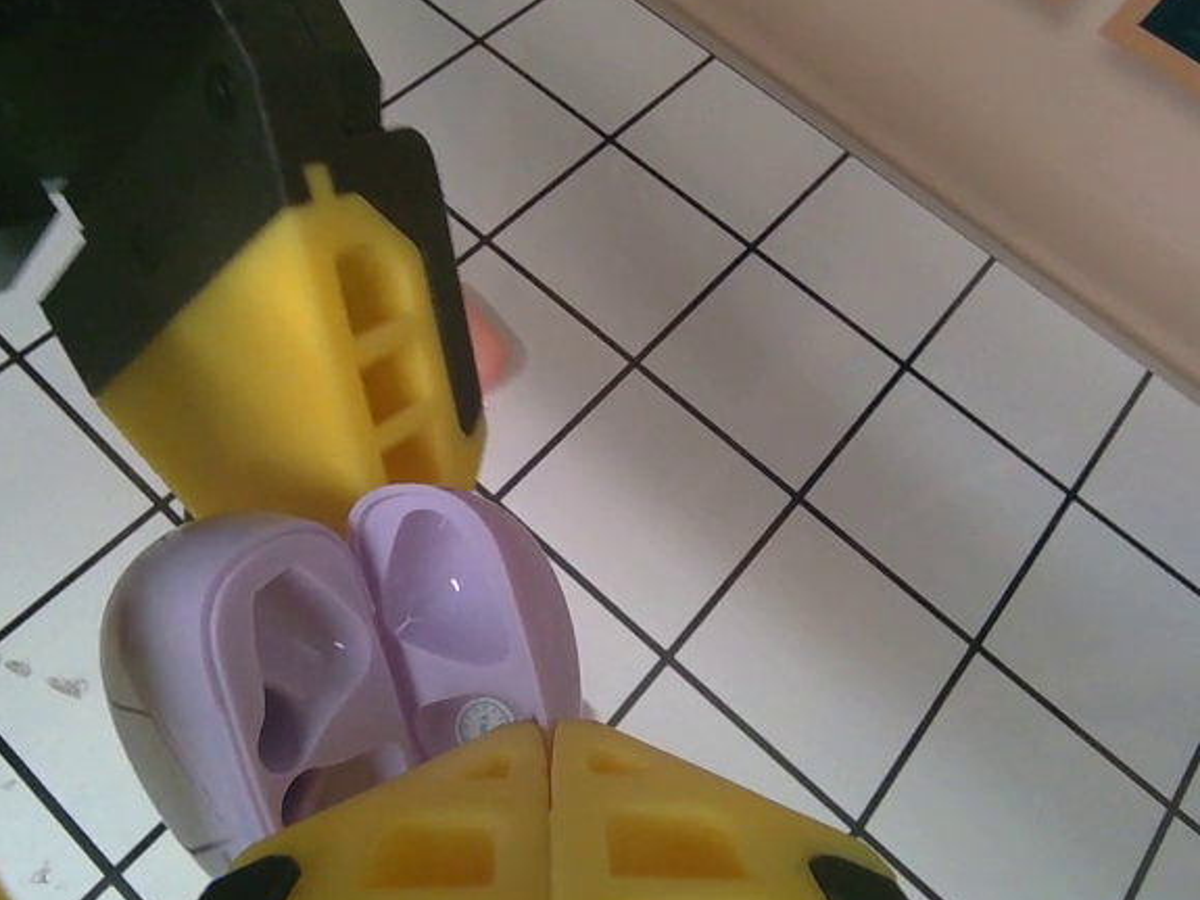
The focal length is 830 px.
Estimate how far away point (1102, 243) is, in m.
0.44
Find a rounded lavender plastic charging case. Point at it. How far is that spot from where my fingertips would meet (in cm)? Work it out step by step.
Where the fingertips would meet: at (549, 770), depth ≈ 9.3 cm
Rounded lavender plastic charging case: at (289, 665), depth ≈ 8.7 cm
Forward = object depth - fingertip depth = 8.7 - 9.3 = -0.6 cm
Right of the fingertips ≈ -2.8 cm
Down from the fingertips ≈ -1.3 cm
Straight-line distance = √(forward² + right² + down²) = √((-0.6)² + (-2.8)² + (-1.3)²) = 3.1 cm
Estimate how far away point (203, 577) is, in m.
0.08
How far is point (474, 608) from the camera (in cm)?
8.9
